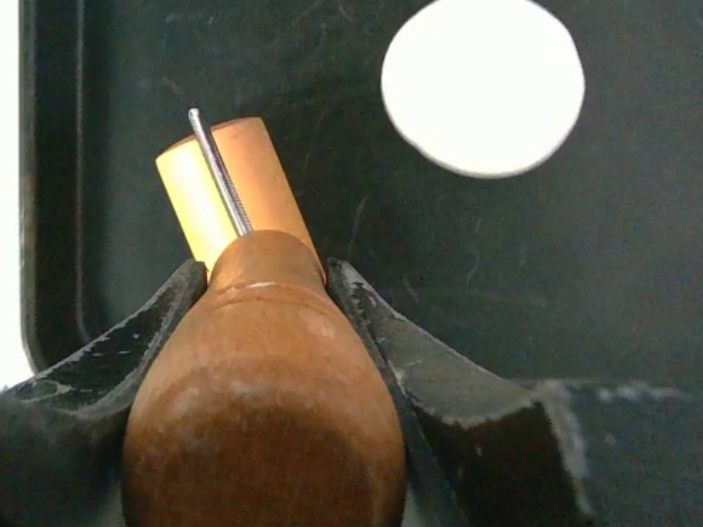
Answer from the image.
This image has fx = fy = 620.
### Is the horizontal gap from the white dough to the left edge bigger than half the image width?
yes

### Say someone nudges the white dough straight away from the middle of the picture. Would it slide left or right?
right

